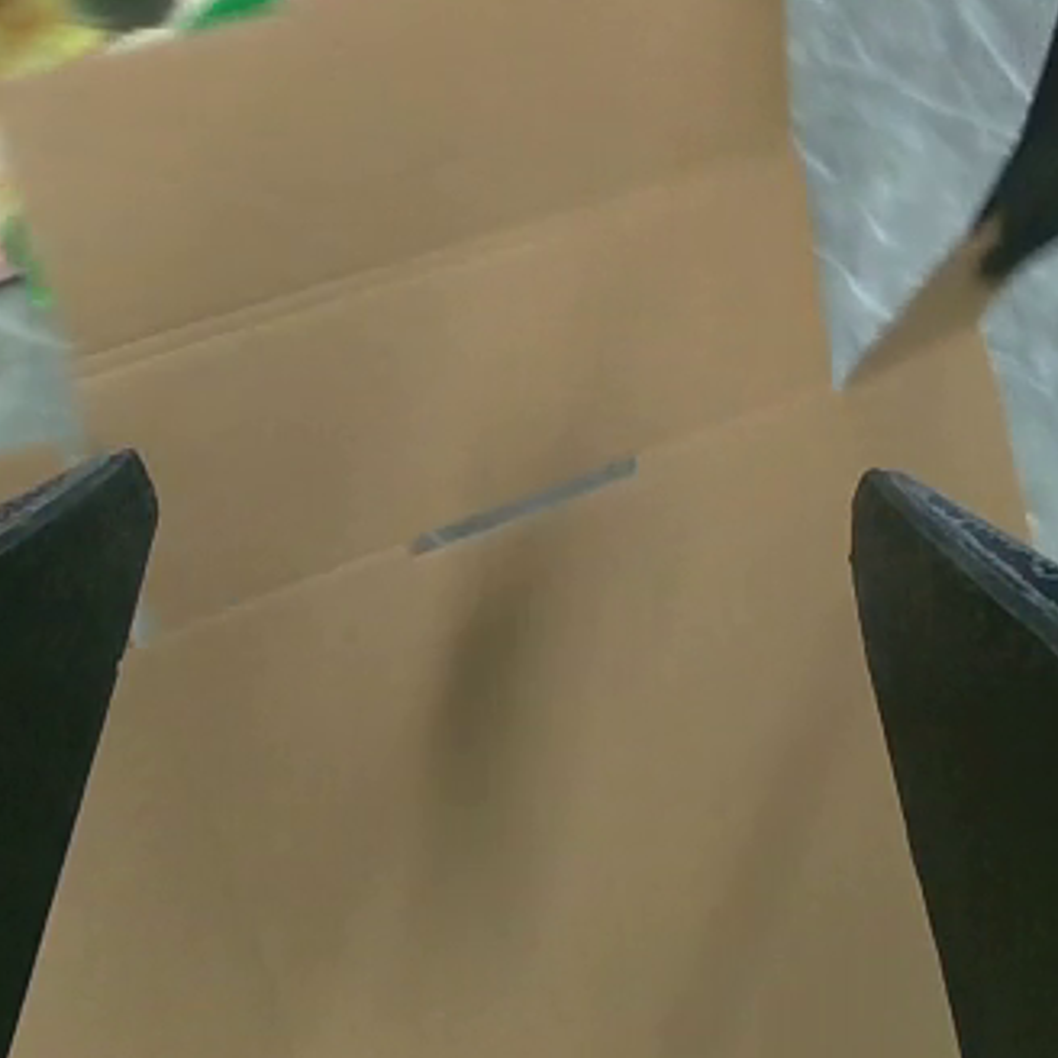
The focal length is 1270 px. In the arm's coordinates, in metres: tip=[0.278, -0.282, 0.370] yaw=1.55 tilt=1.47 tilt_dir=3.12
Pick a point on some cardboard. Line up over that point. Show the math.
Cardboard: pixel (508, 814)
Going straight down, the gripper lands at: (533, 875)
Offset right in the picture ≈ -0.006 m
Offset up in the picture ≈ 0.014 m
Picture right, in the arm's axes = (cos(yaw), sin(yaw)) = (cos(1.55), sin(1.55)) = (0.021, 1.000)
Picture up, in the arm's axes = (-sin(yaw), cos(yaw)) = (-1.000, 0.021)
Move = offset right * picture right + offset up * picture up = -0.006 * (0.021, 1.000) + 0.014 * (-1.000, 0.021) = (-0.014, -0.006) m
Goal = tip + move = (0.278, -0.282) + (-0.014, -0.006) = (0.264, -0.288) m
Distance to move = sqrt((-0.014)^2 + (-0.006)^2) = 0.015 m
Lined up before moving (within 0.02 m)? 0.015 < 0.02, so yes
